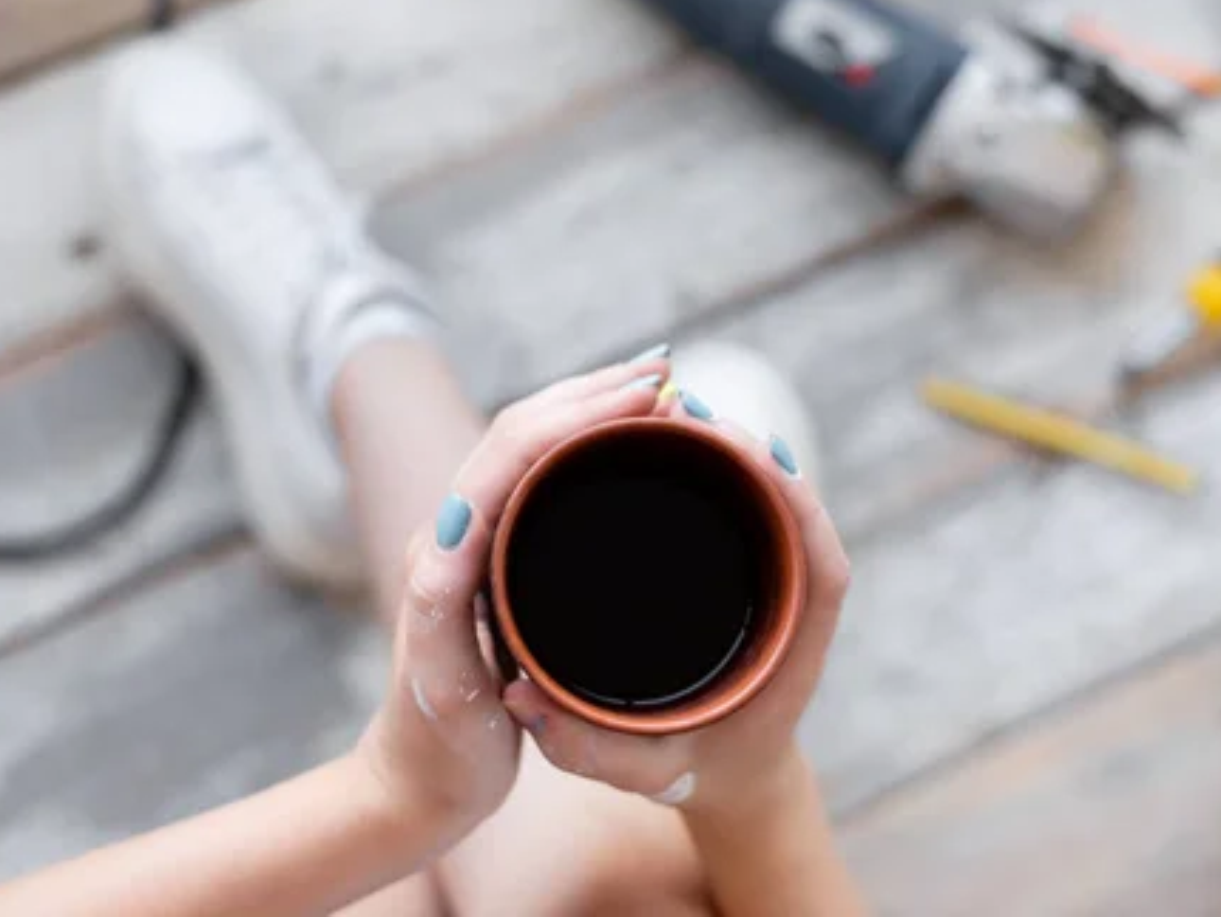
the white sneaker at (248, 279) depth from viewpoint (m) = 0.963
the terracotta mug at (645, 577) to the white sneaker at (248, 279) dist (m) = 0.368
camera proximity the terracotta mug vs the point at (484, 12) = terracotta mug
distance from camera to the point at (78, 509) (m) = 0.985
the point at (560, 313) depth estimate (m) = 1.007
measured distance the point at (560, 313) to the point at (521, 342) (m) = 0.021
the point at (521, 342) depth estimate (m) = 1.005
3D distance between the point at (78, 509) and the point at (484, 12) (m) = 0.281
